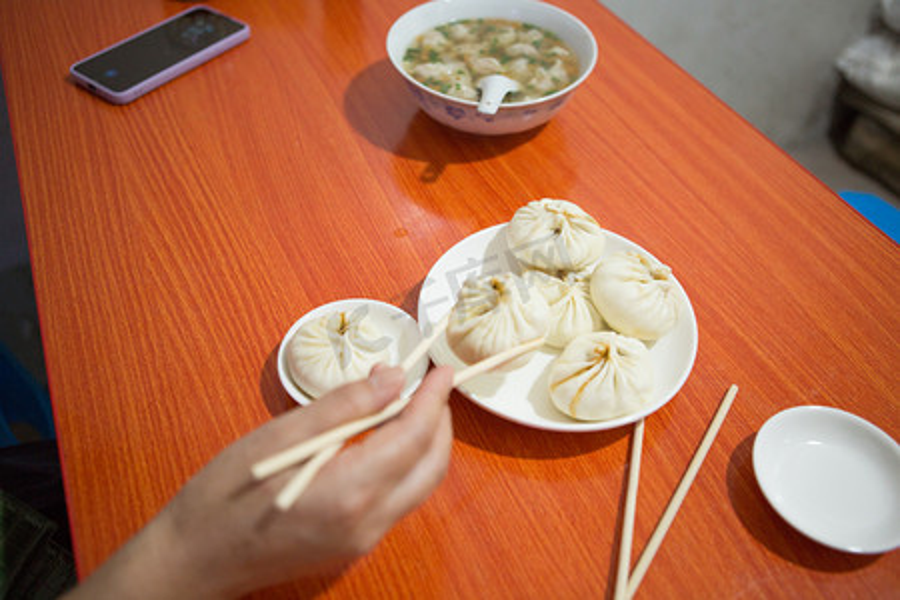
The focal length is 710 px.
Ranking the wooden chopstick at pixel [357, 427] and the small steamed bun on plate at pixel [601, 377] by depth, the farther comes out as the small steamed bun on plate.
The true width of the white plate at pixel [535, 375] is 21.6 cm.
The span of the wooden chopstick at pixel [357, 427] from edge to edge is 0.6 cm.
